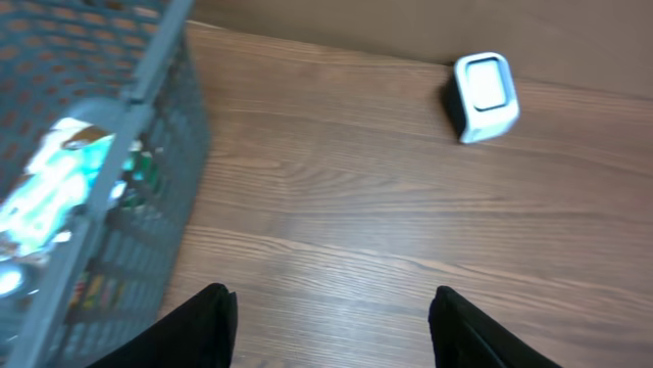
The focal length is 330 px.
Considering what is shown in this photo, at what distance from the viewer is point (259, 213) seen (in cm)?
50.5

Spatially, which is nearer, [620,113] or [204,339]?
[204,339]

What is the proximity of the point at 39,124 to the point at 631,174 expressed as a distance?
3.118 ft

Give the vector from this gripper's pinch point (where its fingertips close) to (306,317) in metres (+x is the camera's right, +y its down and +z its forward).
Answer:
(-0.028, 0.150, 0.363)

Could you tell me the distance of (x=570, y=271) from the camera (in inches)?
20.03

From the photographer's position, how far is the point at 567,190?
0.558m

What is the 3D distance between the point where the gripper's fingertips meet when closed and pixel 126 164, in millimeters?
202

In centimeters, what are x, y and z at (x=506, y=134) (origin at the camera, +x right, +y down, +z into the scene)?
(32.0, -8.9, 58.9)

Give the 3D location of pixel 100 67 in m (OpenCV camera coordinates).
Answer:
(-0.311, -0.160, 0.450)

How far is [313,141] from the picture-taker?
21.90 inches

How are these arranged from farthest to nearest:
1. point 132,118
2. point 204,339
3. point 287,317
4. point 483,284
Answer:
point 483,284 → point 287,317 → point 132,118 → point 204,339

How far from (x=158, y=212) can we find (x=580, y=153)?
0.678 metres

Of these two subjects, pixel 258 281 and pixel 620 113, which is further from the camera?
pixel 620 113

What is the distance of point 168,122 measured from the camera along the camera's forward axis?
33.0cm

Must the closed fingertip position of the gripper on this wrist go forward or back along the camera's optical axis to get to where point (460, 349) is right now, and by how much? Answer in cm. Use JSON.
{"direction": "back", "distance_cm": 1.9}

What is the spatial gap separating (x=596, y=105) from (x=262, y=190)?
645mm

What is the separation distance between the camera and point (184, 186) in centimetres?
41.8

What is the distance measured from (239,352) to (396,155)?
1.235 ft

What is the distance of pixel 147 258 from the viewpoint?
0.343 meters

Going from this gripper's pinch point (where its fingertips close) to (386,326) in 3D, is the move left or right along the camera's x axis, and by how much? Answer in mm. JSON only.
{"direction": "right", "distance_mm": 83}

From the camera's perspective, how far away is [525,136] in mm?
590

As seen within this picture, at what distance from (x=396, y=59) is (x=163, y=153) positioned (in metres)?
0.469

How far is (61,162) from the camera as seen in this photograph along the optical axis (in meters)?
0.420

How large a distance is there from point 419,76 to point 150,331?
25.11 inches

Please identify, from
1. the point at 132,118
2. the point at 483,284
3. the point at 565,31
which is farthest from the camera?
the point at 565,31

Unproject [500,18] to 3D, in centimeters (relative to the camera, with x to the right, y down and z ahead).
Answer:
(27.9, -26.7, 53.0)

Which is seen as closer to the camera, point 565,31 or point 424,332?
point 424,332
